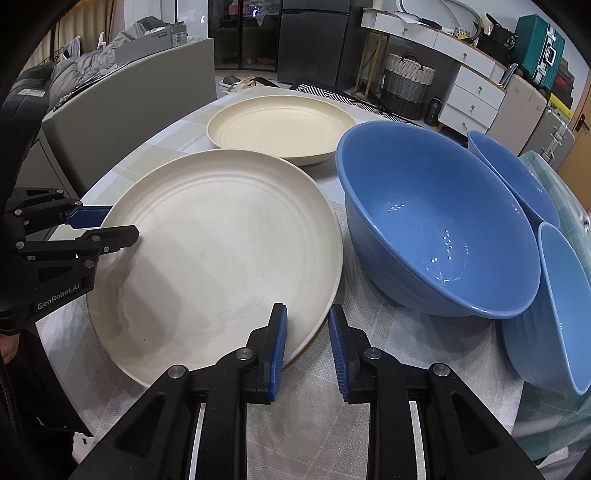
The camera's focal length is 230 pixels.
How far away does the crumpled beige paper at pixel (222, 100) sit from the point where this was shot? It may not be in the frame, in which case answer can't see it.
can't see it
Please estimate how far the big blue bowl at pixel (436, 222) lies from the point at (339, 64). It may not be in the frame, in which case answer can't see it.
157.4 centimeters
